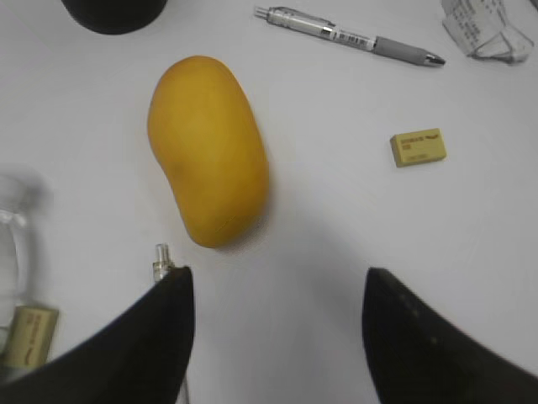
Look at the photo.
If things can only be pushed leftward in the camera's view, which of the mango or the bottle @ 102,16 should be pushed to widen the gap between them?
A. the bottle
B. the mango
A.
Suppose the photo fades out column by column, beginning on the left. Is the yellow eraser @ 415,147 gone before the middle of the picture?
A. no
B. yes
A.
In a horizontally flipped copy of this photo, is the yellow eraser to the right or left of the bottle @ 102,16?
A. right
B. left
B.
